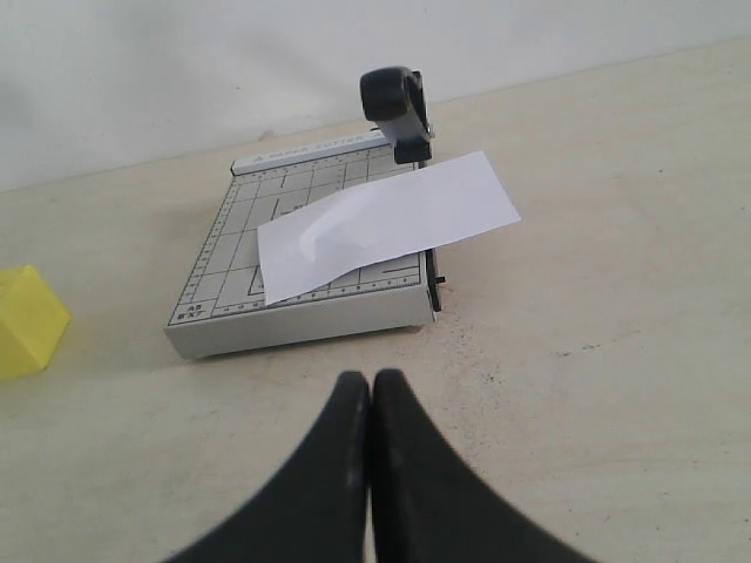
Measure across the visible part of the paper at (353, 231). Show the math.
Actual size ≈ 17.5 cm
Endpoints: (261, 262), (499, 182)
Size in the image = sqrt((499 - 261)^2 + (262 - 182)^2) = 251 px
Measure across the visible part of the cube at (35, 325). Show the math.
Actual size ≈ 8.0 cm
Endpoints: (35, 269), (35, 372)
Size in the image = 372 - 269 = 103 px
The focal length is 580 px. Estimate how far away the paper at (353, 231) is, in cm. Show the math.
Depth = focal length * actual size / size in the image = 580 * 17.5 / 251 = 40.4 cm
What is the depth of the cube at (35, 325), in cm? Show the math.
Depth = focal length * actual size / size in the image = 580 * 8.0 / 103 = 45.0 cm
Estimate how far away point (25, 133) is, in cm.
71.9
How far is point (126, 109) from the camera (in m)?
0.690
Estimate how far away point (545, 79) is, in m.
0.635
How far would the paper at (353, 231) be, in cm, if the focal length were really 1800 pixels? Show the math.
Depth = focal length * actual size / size in the image = 1800 * 17.5 / 251 = 125.5 cm
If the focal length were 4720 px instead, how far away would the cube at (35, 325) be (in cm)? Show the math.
Depth = focal length * actual size / size in the image = 4720 * 8.0 / 103 = 366.6 cm
